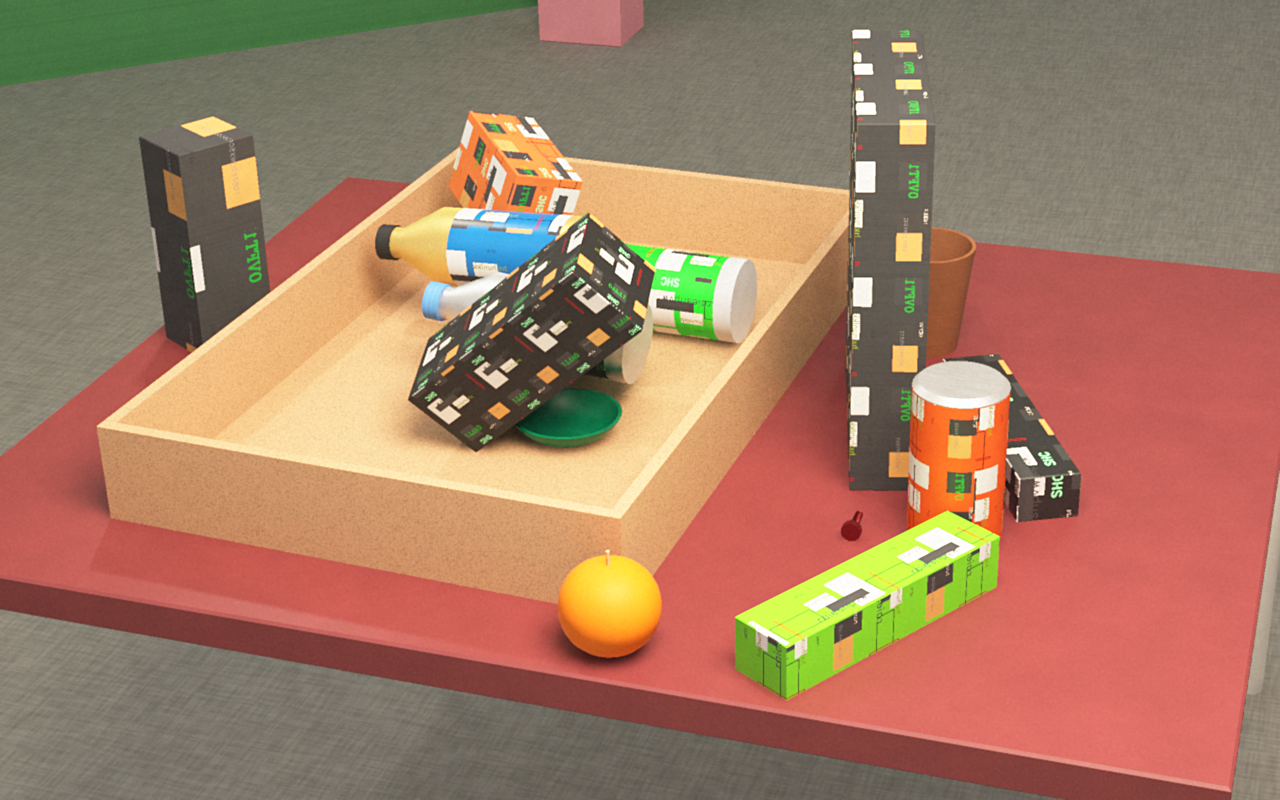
Input: The surface at (69,154) vs the box located at (204,226): how much deeper into the scene is the first in metres?
Output: 2.5
Input: the depth at the surface at (711,227) in metres?
Output: 1.9
Input: which is nearer, the surface at (403,107) or the surface at (680,337)
Output: surface at (680,337)
Input: Give the 3D distance separating the surface at (307,478) and the box located at (204,226). Give it in metres.
Output: 0.4
Input: How far away does the surface at (690,159) sit from the point where this was shot in metres?
Output: 4.1
Input: what is distance of the surface at (1018,434) to the camera
Give it in metres.
Output: 1.6
Input: Give an estimate of the distance between the surface at (69,154) and the surface at (680,337). Give it in metres.
Output: 2.8
Input: does the surface at (307,478) sit further than 0.6 m away from the lens
Write 1 for yes and 0 for no.
Output: 1
